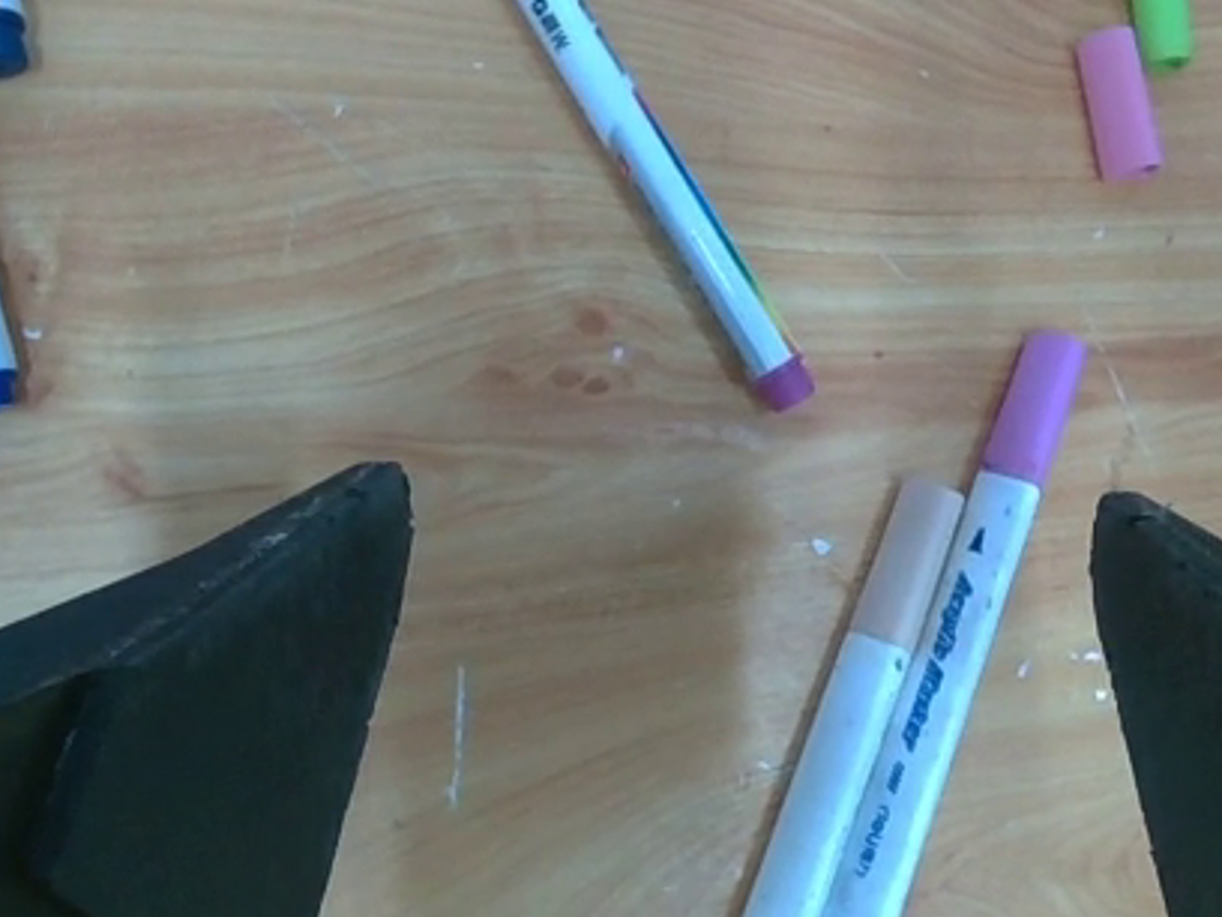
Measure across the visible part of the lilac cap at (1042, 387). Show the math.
Actual size ≈ 2.9 cm
Edge pixels: (1011, 474), (1062, 333)
Size in pixels = √((1062 − 1011)² + (474 − 333)²) = 150 px
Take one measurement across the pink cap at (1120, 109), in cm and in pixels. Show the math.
Actual size ≈ 3.1 cm
Edge pixels: (1105, 32), (1134, 179)
Size in pixels = √((1134 − 1105)² + (179 − 32)²) = 150 px
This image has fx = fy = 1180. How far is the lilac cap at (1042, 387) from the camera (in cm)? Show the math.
Depth = focal length × actual size ÷ size in pixels = 1180 × 2.9 ÷ 150 = 22.8 cm
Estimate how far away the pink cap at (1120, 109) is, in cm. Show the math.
Depth = focal length × actual size ÷ size in pixels = 1180 × 3.1 ÷ 150 = 24.4 cm
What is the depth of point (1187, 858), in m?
0.115
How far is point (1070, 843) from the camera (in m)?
0.223
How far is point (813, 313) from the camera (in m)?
0.221
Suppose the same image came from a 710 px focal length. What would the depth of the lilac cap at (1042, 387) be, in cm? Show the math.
Depth = focal length × actual size ÷ size in pixels = 710 × 2.9 ÷ 150 = 13.7 cm
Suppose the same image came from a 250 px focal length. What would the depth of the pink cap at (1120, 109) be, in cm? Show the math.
Depth = focal length × actual size ÷ size in pixels = 250 × 3.1 ÷ 150 = 5.2 cm
